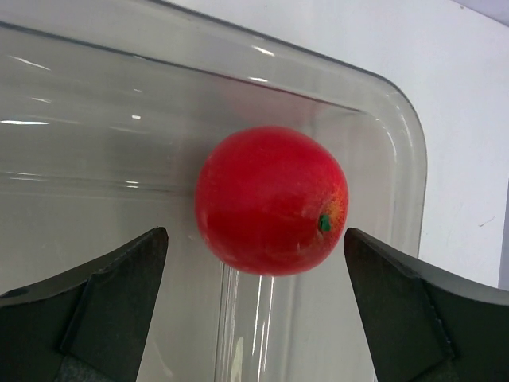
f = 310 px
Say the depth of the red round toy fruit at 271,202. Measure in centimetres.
12.9 cm
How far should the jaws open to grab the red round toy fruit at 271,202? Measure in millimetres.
72 mm
